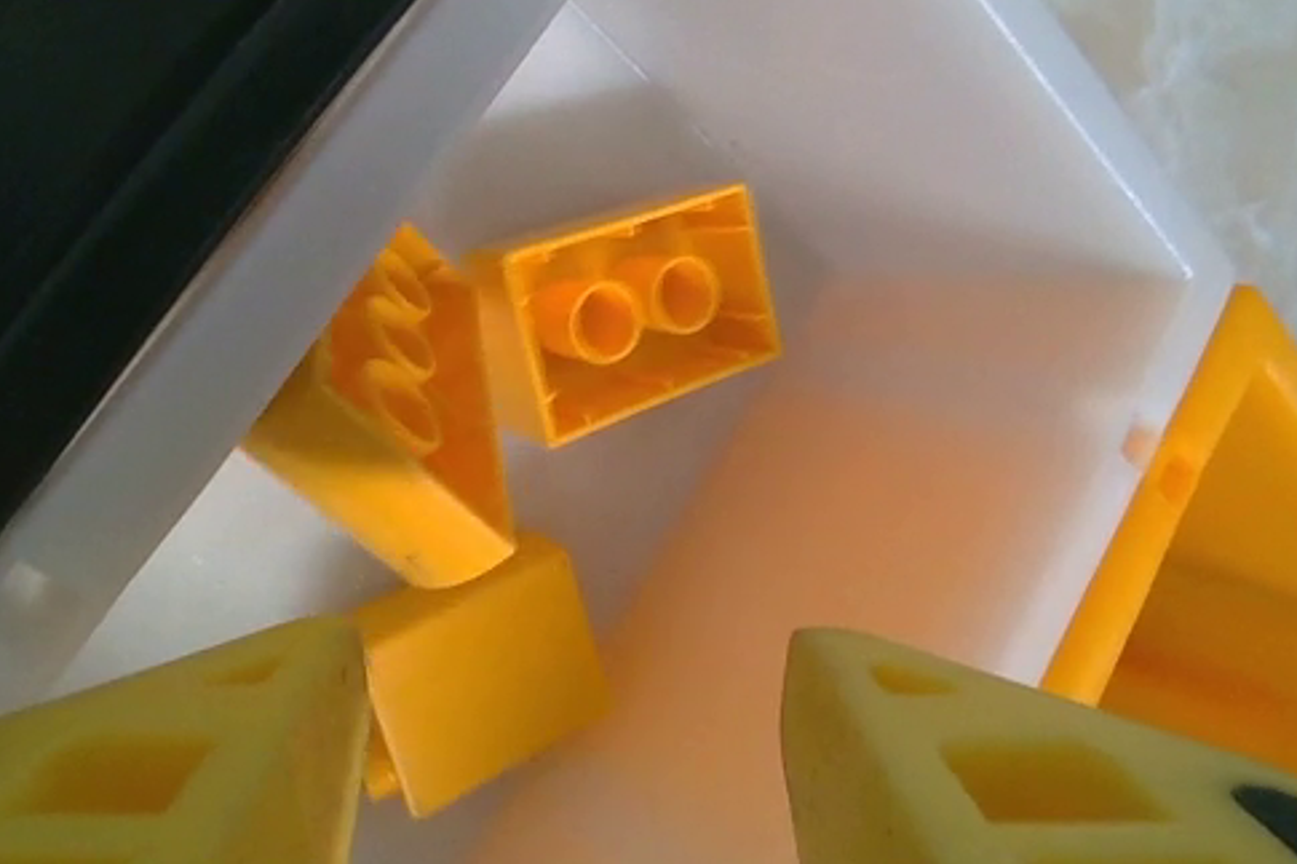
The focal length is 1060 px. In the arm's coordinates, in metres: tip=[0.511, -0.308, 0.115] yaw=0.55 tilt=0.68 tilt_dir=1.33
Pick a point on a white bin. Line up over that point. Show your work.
White bin: pixel (883, 14)
Going straight down, the gripper lands at: (374, 543)
Error right in the picture ≈ 0.066 m
Error up in the picture ≈ 0.073 m
Picture right, in the arm's axes = (cos(yaw), sin(yaw)) = (cos(0.55), sin(0.55)) = (0.853, 0.523)
Picture up, in the arm's axes = (-sin(yaw), cos(yaw)) = (-0.523, 0.853)
Move = error right × picture right + error up × picture up = 0.066 × (0.853, 0.523) + 0.073 × (-0.523, 0.853) = (0.018, 0.097) m
Goal = tip + move = (0.511, -0.308) + (0.018, 0.097) = (0.529, -0.211) m
Length of the move = √(0.018² + 0.097²) = 0.099 m
Already lined up (within 0.02 m)? 0.099 ≥ 0.02, so no
